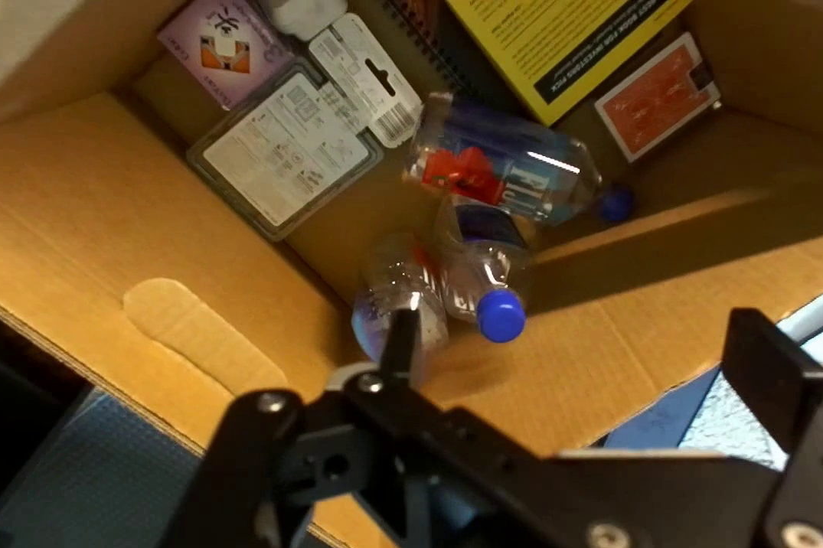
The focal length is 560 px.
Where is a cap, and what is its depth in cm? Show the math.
Position in the image: (501, 312)
Opposite edges: (493, 291), (508, 341)
Apparent size = sqrt((508 - 493)^2 + (341 - 291)^2) = 52 px
Actual size ≈ 3.3 cm
Distance = focal length * actual size / apparent size = 560 * 3.3 / 52 = 35.5 cm
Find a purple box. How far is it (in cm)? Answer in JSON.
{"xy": [221, 39], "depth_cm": 37.2}
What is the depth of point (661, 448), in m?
0.499
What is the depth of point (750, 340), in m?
0.147
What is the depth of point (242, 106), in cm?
42.9
